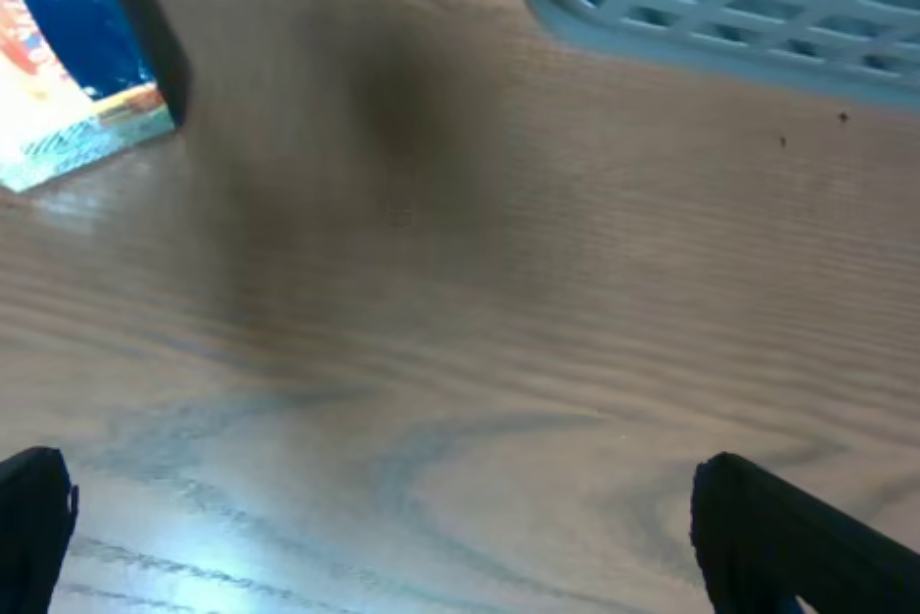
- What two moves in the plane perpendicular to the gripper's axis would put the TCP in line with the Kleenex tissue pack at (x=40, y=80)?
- 119 mm left / 30 mm up.
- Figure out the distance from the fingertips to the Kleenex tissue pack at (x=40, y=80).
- 200 mm.
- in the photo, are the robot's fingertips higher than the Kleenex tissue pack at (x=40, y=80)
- No.
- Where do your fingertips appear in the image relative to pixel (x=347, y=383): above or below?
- Below.
